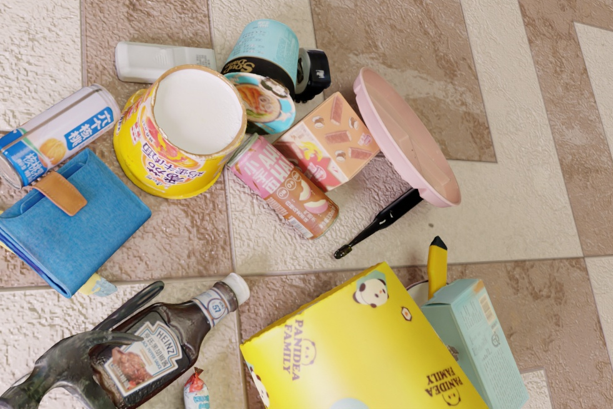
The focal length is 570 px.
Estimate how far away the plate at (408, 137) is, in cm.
79.2
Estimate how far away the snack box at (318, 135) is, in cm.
74.3
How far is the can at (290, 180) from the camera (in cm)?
71.8
